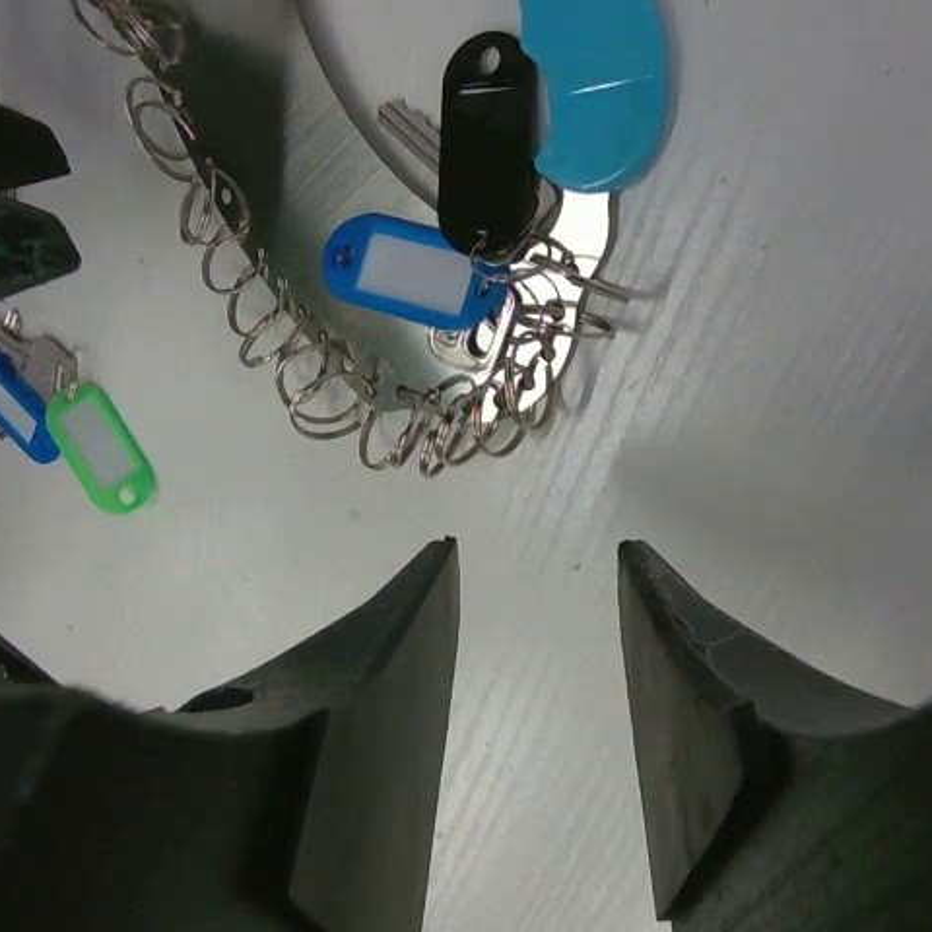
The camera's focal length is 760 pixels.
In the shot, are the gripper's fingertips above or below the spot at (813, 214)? Below
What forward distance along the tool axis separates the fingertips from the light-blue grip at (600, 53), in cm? About 8.0 centimetres
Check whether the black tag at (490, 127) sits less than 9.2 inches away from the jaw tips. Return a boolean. True
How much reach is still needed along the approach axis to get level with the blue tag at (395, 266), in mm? About 70 millimetres
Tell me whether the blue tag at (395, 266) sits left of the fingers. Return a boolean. True
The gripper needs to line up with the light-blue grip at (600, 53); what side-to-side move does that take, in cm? 1.3 centimetres right
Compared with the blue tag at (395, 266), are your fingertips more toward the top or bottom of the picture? Bottom
